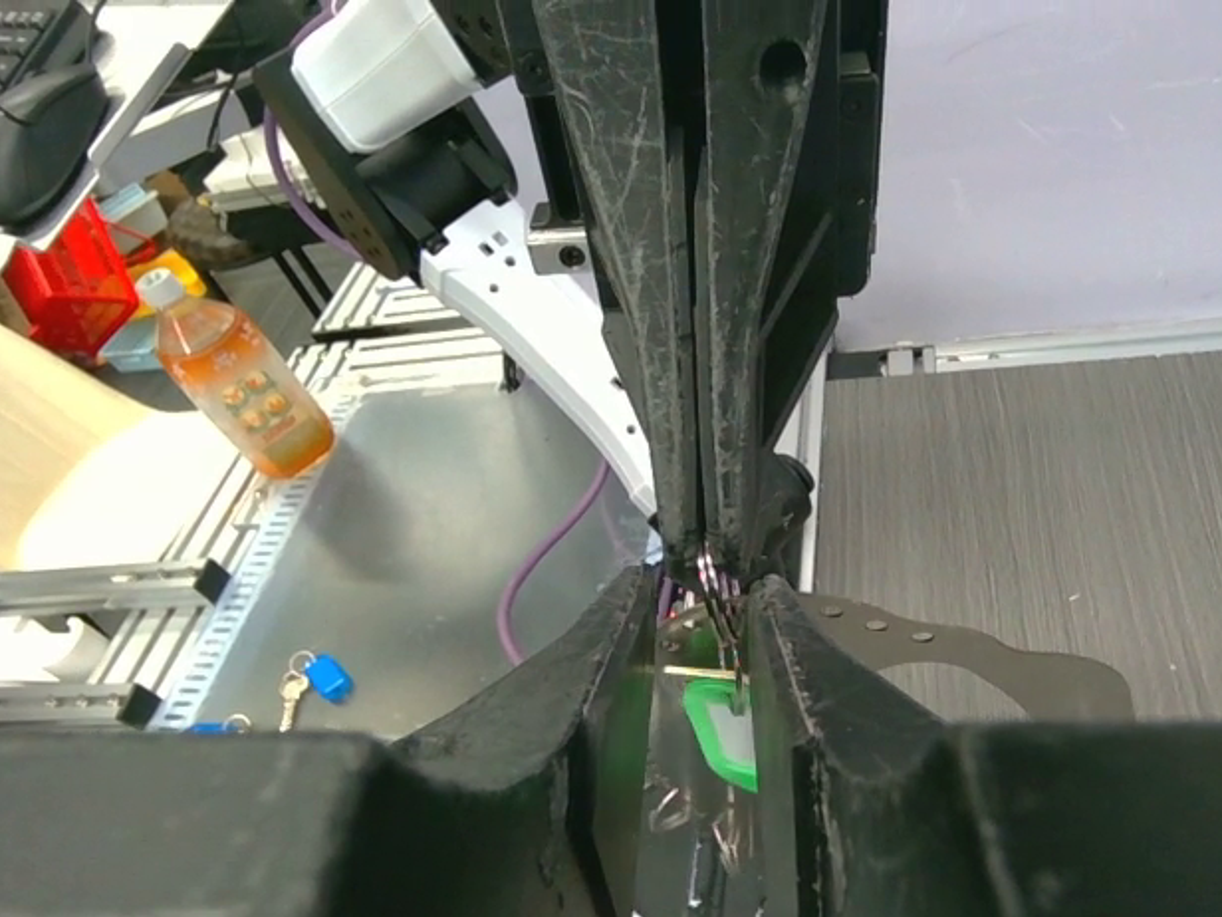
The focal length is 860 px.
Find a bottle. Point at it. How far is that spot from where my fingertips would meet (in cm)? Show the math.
Where the fingertips would meet: at (698, 591), depth ≈ 14.9 cm
Bottle: at (221, 358), depth ≈ 69.3 cm
Ahead = object depth − fingertip depth = 69.3 − 14.9 = 54.4 cm
Right of the fingertips ≈ -40.0 cm
Down from the fingertips ≈ -12.3 cm
Total distance = √(ahead² + right² + down²) = √(54.4² + (-40.0)² + (-12.3)²) = 68.6 cm
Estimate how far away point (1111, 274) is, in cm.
72.2
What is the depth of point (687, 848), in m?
0.498
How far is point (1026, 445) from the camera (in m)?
0.637
